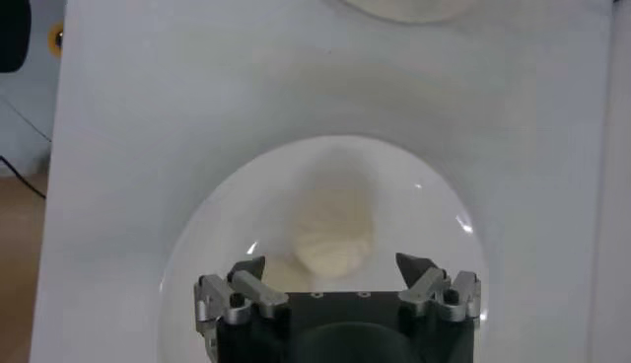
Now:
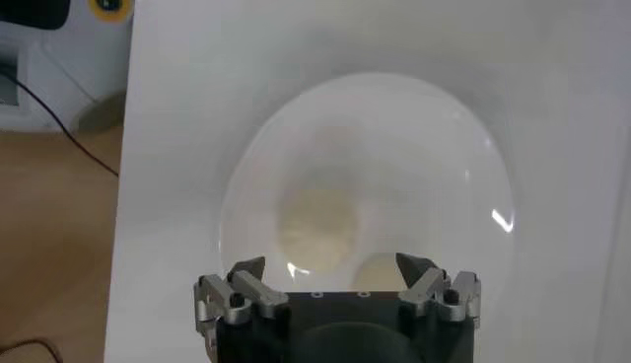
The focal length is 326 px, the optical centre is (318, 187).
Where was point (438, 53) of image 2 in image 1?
[398, 108]
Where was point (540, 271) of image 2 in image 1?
[520, 329]
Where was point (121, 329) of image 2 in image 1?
out of view
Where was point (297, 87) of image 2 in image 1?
[245, 152]
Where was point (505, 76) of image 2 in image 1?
[470, 127]
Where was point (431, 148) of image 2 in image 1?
[395, 209]
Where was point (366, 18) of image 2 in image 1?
[319, 75]
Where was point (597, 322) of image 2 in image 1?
out of view
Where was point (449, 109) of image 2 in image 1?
[411, 169]
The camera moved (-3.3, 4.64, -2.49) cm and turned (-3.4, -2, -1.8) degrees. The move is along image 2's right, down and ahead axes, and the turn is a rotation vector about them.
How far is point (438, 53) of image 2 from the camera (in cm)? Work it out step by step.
Same point in image 1: (398, 108)
Lens distortion: small
Corrected for the turn = (398, 108) rotated by (3.4, 2, 1.8) degrees = (414, 89)
Disparity in y = 89 - 53 = 36 px
Pixels from centre = 89 - 187 = -98 px
Depth = (focal length * move down - pixels from centre * move ahead) / disparity = (326 * 4.64 - (-98) * (-2.49)) / 36 = (1512.64 - 244.02) / 36 = 1268.62 / 36 = 35.2 cm
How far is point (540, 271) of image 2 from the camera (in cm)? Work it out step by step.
Same point in image 1: (520, 329)
Lens distortion: small
Corrected for the turn = (520, 329) rotated by (3.4, 2, 1.8) degrees = (527, 316)
Disparity in y = 316 - 271 = 45 px
Pixels from centre = 316 - 187 = 129 px
Depth = (focal length * move down - pixels from centre * move ahead) / disparity = (326 * 4.64 - 129 * (-2.49)) / 45 = (1512.64 - (-321.21)) / 45 = 1833.85 / 45 = 40.8 cm
